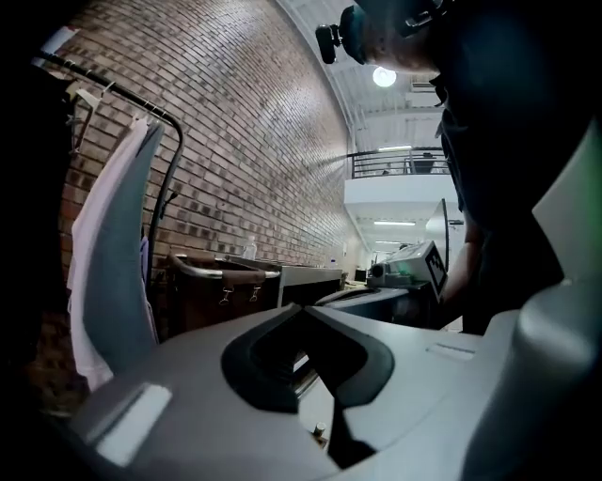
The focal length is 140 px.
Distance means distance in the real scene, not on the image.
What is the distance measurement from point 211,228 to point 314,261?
4.661ft

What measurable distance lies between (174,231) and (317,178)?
173.8 centimetres

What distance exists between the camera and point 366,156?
10.635ft

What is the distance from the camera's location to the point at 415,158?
2532 millimetres

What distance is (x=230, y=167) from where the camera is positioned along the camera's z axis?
77.7 centimetres

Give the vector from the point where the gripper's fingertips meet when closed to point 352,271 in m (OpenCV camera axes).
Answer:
(1.677, 1.001, 4.344)

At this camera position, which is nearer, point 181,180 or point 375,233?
point 181,180

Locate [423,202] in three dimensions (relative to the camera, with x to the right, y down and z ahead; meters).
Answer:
(2.442, -0.730, 2.265)

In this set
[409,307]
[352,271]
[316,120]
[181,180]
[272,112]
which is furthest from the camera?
[352,271]

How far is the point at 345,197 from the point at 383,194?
32.29 inches

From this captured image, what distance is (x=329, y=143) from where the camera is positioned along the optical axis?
227.7 cm

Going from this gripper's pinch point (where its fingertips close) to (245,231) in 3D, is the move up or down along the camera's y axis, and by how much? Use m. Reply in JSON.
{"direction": "up", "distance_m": 0.104}

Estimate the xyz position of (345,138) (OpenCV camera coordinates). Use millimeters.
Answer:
(1240, -2794, 3366)

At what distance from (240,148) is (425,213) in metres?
3.91

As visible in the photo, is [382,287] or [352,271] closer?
[382,287]

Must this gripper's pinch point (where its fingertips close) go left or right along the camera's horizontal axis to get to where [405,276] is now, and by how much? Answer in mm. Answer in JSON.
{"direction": "right", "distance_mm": 123}

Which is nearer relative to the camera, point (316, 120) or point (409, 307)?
point (409, 307)

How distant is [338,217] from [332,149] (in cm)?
132.1

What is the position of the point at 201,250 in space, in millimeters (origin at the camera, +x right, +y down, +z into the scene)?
(-526, 60, 665)

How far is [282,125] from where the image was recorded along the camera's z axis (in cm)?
115.9

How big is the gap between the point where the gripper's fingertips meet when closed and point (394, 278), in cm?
12.9

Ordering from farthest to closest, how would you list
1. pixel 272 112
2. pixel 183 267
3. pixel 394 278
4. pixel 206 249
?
pixel 272 112 → pixel 206 249 → pixel 183 267 → pixel 394 278

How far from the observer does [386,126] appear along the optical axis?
11.264ft

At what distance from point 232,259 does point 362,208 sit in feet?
10.52

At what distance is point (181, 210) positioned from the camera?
561 mm

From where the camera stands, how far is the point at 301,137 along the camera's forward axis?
4.792 feet

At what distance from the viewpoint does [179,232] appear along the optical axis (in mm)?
560
